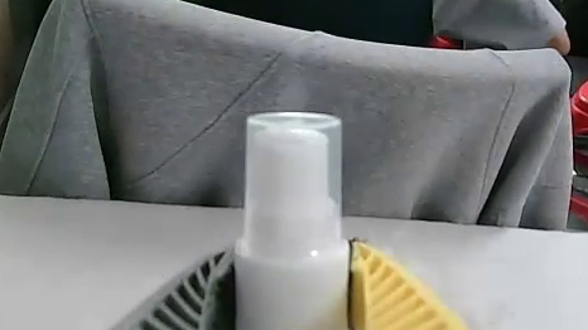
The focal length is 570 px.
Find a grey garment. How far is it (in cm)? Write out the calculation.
Pixel: (144, 82)
Endpoints: (22, 80), (568, 115)
Apparent span = sqrt((568 - 22)^2 + (115 - 80)^2) = 547 px
True span: about 49.7 cm
Distance from the camera = focal length * true span / apparent span = 570 * 49.7 / 547 = 51.8 cm
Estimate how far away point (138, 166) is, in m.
0.52
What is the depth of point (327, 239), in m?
0.11
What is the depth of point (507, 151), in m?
0.57
